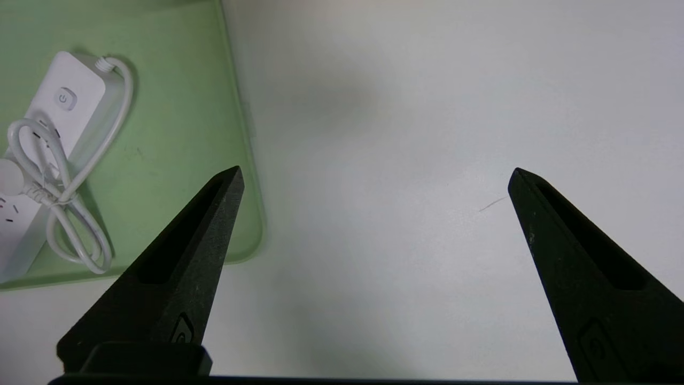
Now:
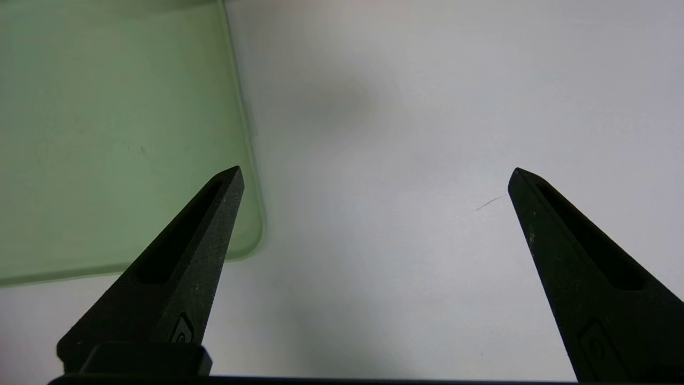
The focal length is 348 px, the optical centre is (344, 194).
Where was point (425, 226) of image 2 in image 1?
[426, 226]
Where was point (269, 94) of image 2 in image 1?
[268, 94]
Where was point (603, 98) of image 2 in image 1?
[606, 97]
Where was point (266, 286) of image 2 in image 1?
[266, 287]
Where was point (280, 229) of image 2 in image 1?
[280, 230]
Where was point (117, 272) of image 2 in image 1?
[117, 274]
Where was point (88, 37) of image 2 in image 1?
[81, 36]
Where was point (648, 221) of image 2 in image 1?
[650, 221]
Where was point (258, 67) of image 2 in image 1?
[256, 66]
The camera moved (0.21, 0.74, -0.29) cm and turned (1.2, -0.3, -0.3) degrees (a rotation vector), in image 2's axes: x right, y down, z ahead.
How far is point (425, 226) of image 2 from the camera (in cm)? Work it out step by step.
In image 1: (426, 226)
Lens distortion: small
Corrected for the turn = (426, 226) rotated by (-1.2, 0.3, 0.3) degrees = (428, 234)
Disparity in y = 234 - 226 = 8 px, too small to triangulate
Depth by eye ≈ 31.3 cm
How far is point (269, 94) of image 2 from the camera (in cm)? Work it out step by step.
In image 1: (268, 94)
Lens distortion: small
Corrected for the turn = (268, 94) rotated by (-1.2, 0.3, 0.3) degrees = (271, 102)
Disparity in y = 102 - 94 = 8 px, too small to triangulate
Depth by eye ≈ 30.8 cm
